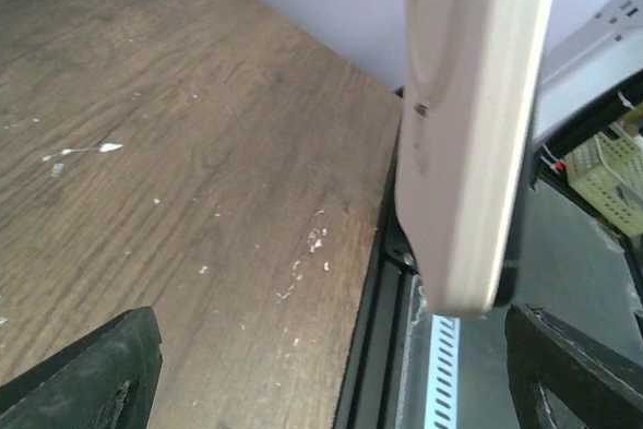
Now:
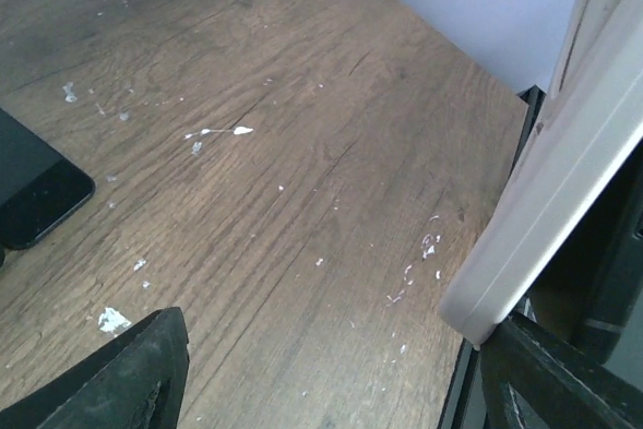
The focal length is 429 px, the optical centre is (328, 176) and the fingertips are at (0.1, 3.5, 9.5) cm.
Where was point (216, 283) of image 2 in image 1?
[88, 306]
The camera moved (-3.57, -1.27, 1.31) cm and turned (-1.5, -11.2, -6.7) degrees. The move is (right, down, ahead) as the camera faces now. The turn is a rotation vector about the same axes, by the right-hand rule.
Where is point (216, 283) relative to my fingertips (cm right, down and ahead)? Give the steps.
Match in image 1: (88, 306)
Lens distortion: small, but the parallax is too slight for a reliable depth
Depth by eye: about 33.4 cm
Right of the camera = (x - centre x) * depth / focal length = (216 - 328) * 33.4 / 429 = -8.7 cm
Down from the camera = (y - centre y) * depth / focal length = (283 - 176) * 33.4 / 429 = 8.3 cm
From the fingertips = (right, down, depth) - fingertips = (-8.7, 8.3, 33.4) - (0.1, 3.5, 9.5) = (-8.8, 4.8, 23.9) cm
Between the fingers? no
